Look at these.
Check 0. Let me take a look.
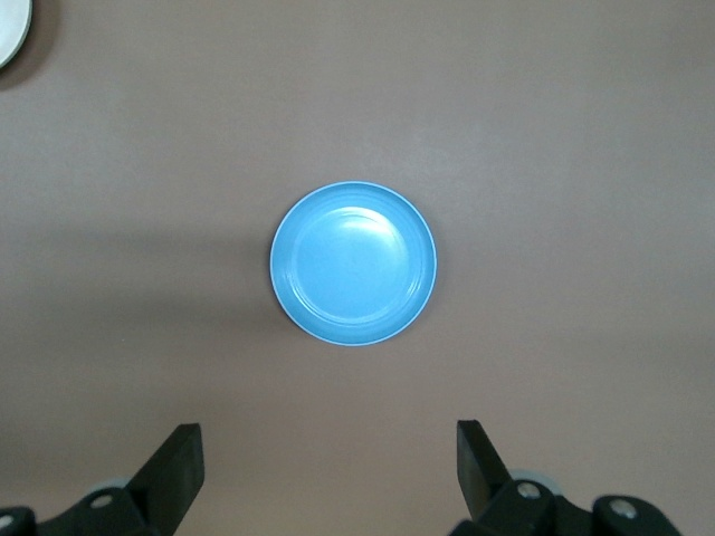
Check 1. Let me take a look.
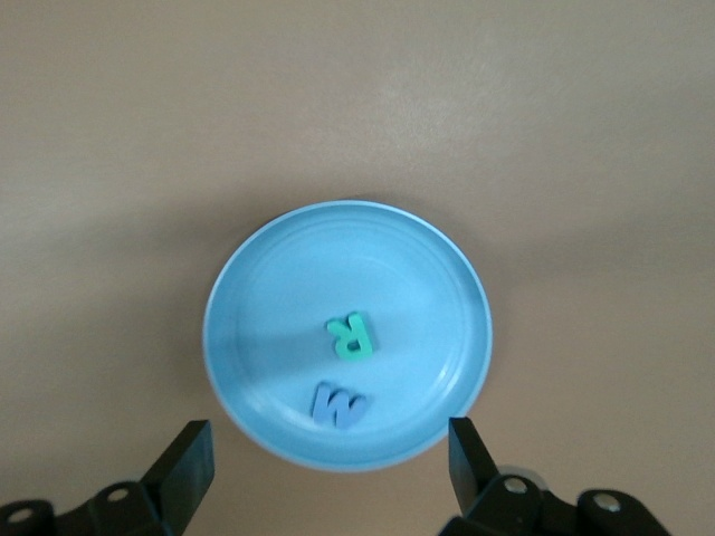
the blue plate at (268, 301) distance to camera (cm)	30.8
